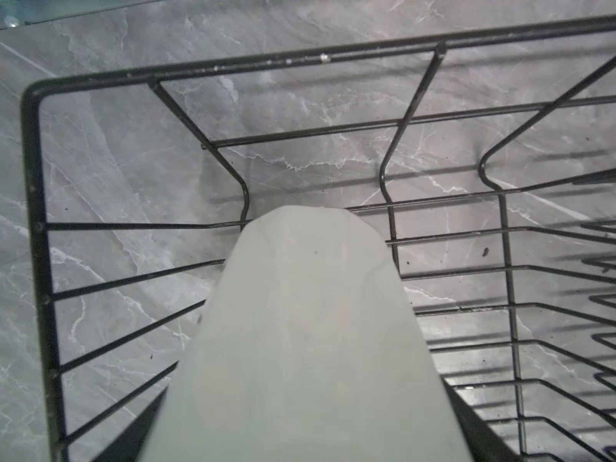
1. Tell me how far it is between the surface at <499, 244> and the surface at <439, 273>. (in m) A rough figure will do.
around 0.05 meters
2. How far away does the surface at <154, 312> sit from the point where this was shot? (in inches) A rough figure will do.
around 8 inches
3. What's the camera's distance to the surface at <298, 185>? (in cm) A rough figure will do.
around 21 centimeters
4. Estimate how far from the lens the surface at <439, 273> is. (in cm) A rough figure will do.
around 21 centimeters
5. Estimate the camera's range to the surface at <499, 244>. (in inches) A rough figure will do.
around 8 inches
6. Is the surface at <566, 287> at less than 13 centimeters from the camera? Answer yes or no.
no
